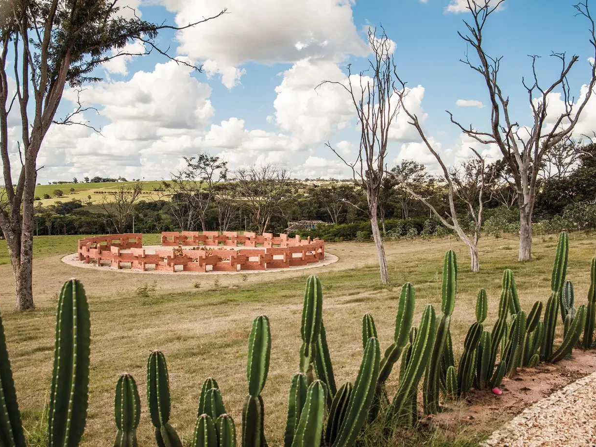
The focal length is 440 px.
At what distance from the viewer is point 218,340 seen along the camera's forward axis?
595 centimetres

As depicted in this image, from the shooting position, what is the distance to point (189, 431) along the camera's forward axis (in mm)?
3118

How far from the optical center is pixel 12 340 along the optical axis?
6683 mm

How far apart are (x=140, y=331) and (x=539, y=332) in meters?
5.64

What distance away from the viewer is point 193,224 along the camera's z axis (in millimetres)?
37485

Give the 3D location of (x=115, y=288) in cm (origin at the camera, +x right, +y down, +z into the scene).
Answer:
(-547, 195, 1322)

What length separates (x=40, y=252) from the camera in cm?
2460

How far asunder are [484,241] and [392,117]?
1250cm

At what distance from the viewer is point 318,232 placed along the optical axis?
97.8ft

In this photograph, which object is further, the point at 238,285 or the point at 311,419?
the point at 238,285

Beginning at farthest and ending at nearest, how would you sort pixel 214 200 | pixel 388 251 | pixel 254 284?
pixel 214 200 > pixel 388 251 > pixel 254 284

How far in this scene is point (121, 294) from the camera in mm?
11872

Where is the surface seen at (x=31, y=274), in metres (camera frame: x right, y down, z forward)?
(-5.62, 1.08, 9.30)

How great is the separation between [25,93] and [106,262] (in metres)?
10.7

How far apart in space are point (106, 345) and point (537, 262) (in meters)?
10.2

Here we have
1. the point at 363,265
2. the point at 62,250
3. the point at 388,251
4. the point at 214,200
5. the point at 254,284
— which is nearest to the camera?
the point at 254,284

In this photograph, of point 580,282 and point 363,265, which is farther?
point 363,265

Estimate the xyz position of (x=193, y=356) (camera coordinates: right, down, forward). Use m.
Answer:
(-1.25, 1.60, 5.25)

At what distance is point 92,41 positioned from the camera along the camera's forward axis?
1037 centimetres

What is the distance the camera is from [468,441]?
2494mm

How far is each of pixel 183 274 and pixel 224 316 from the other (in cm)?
850

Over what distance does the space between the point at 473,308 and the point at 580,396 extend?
135 inches

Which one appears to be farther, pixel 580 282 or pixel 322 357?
pixel 580 282
